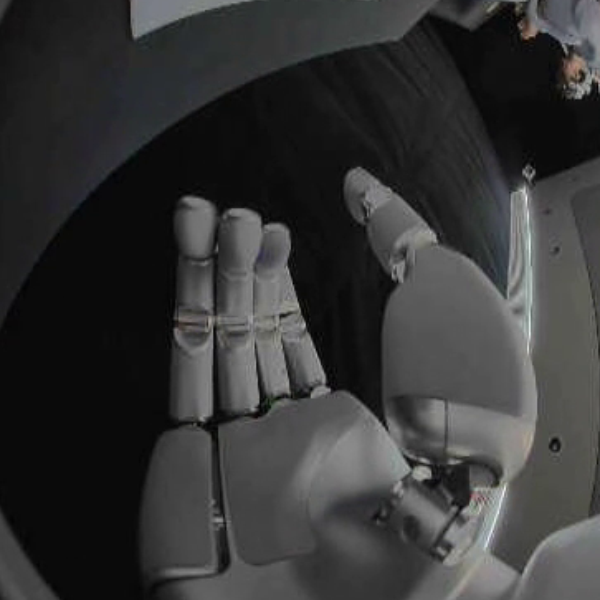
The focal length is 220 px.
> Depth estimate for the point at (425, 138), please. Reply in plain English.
The point at (425, 138) sits 112.5cm from the camera.
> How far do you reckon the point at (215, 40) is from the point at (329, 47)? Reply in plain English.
The Euclidean distance from the point at (215, 40) to the point at (329, 47) measures 31.5cm.
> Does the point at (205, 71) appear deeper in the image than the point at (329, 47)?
nope
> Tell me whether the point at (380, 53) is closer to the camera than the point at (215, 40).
nope
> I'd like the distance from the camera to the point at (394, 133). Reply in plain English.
Relative to the camera, the point at (394, 133) sits at a depth of 96.9cm.
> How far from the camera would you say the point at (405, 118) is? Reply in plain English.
The camera's distance to the point at (405, 118) comes out to 104.3cm.
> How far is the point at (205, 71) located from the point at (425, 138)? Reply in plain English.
distance from the point at (205, 71) to the point at (425, 138) is roughly 144.3cm
